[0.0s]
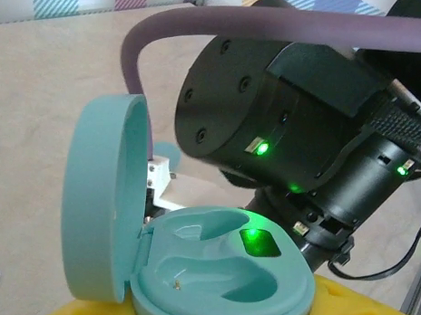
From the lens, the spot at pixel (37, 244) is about 33.5cm away.
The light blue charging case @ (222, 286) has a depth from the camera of 7.4cm.
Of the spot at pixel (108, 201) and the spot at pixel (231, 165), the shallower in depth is the spot at pixel (108, 201).
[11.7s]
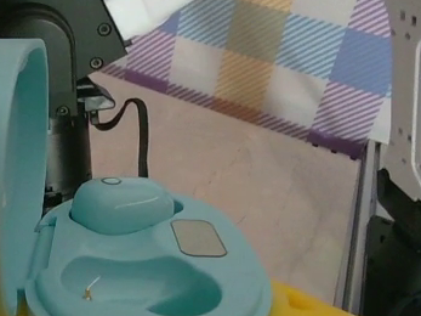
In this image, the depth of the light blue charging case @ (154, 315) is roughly 6.3cm.
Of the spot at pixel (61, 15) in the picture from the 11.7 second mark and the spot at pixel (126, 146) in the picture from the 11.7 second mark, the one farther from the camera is the spot at pixel (126, 146) in the picture from the 11.7 second mark.
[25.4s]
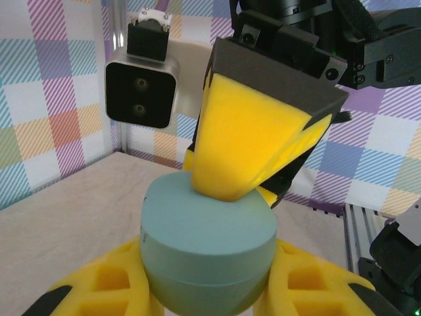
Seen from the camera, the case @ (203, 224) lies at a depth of 6.6cm.
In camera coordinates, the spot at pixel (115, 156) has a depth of 83.8cm.
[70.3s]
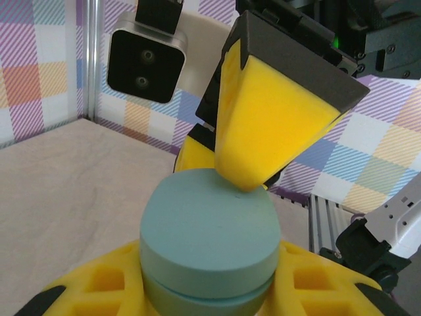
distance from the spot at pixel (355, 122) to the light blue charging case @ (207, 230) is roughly 67.5cm
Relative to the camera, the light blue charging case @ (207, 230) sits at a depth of 6.5cm.
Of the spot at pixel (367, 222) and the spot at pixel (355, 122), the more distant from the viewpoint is the spot at pixel (355, 122).
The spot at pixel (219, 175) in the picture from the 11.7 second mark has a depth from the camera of 63.5cm.
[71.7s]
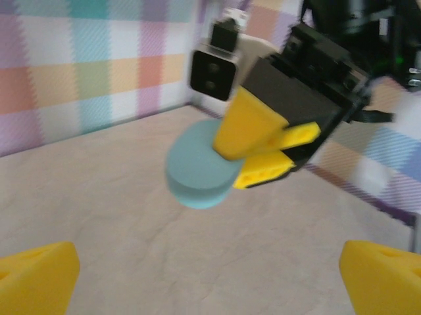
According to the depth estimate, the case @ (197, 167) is 13.7cm from the camera.
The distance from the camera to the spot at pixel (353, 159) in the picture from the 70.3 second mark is 66.2cm.
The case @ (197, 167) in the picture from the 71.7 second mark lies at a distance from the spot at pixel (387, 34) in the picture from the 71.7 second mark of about 21.7cm.
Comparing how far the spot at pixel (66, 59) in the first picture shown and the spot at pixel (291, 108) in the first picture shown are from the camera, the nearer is the spot at pixel (291, 108) in the first picture shown.
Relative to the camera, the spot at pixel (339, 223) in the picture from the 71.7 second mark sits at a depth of 54.6cm.
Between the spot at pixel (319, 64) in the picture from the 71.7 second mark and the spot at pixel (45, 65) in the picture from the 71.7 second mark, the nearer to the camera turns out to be the spot at pixel (319, 64) in the picture from the 71.7 second mark.
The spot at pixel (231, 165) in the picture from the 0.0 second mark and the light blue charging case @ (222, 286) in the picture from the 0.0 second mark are 6.8cm apart.
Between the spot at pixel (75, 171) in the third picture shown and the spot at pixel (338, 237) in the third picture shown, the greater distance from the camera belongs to the spot at pixel (75, 171) in the third picture shown.
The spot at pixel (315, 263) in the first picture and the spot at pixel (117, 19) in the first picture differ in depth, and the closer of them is the spot at pixel (315, 263) in the first picture.
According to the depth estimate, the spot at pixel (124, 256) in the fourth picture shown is 7.3cm from the camera.
